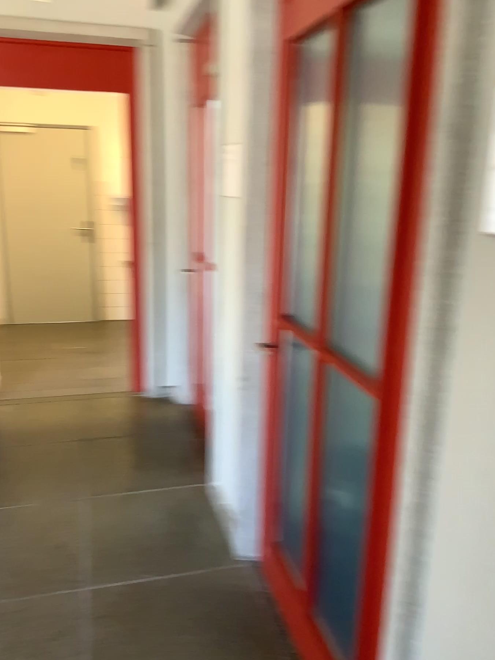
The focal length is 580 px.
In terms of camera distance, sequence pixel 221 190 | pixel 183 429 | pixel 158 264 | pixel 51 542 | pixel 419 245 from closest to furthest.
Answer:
pixel 419 245, pixel 221 190, pixel 51 542, pixel 183 429, pixel 158 264

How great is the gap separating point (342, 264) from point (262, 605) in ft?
4.79

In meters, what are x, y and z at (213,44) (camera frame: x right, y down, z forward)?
(-0.17, -1.40, 2.84)

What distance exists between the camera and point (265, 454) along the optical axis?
2121mm

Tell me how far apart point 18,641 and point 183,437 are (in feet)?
5.58

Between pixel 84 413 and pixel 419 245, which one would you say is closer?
pixel 419 245

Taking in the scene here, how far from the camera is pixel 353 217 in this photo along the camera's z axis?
2.64 meters

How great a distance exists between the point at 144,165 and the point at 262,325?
2.22 metres

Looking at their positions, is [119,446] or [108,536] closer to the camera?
[108,536]

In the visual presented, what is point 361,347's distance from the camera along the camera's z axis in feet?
8.92

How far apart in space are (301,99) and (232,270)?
26.3 inches

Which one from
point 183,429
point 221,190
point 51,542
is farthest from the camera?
point 183,429

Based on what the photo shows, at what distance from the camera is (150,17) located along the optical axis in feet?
12.2

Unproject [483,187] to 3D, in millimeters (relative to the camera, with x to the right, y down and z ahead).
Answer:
(350, -212, 868)

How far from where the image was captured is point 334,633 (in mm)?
1636

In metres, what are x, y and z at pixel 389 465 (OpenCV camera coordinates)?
(0.28, 0.26, 1.14)

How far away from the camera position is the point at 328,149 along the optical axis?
1.55 m

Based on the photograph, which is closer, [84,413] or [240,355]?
[240,355]

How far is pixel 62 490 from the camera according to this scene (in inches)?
117

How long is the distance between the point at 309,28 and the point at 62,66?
8.10ft

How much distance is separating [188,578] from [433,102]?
2032mm

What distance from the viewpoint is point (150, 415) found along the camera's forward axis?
3938 millimetres

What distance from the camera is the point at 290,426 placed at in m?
2.12
